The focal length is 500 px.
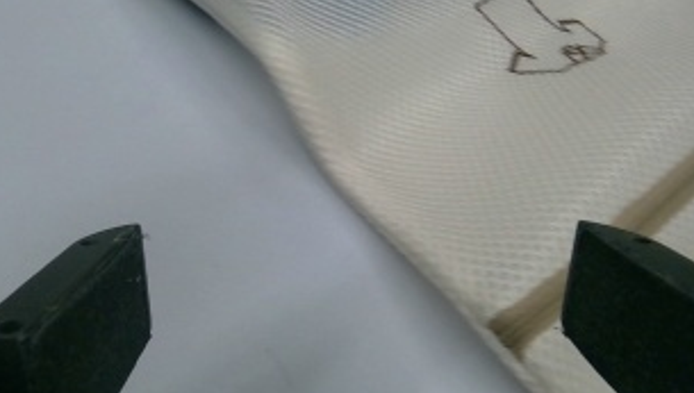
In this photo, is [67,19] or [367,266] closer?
[367,266]

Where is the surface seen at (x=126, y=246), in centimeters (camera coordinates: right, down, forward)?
(-3.9, 0.9, 8.4)

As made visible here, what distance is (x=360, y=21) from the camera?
0.229m

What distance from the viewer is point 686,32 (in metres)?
0.274

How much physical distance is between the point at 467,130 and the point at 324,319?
4.11 inches

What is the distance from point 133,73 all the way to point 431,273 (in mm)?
155

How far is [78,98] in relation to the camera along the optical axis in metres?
0.202

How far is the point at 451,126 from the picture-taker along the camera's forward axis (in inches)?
8.47

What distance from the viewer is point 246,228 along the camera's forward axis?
17.6 cm

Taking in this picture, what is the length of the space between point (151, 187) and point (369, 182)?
8.3 cm

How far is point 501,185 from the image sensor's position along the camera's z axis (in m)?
0.199

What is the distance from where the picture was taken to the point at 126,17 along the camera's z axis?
23.8 cm

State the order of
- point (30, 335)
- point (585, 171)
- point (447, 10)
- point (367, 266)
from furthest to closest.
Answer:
point (447, 10)
point (585, 171)
point (367, 266)
point (30, 335)

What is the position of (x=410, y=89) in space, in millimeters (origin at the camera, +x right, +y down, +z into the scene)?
(27, -46, 221)

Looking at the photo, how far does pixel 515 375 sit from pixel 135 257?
12.6 centimetres

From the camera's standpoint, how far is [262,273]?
166mm

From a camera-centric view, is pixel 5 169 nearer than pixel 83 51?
Yes
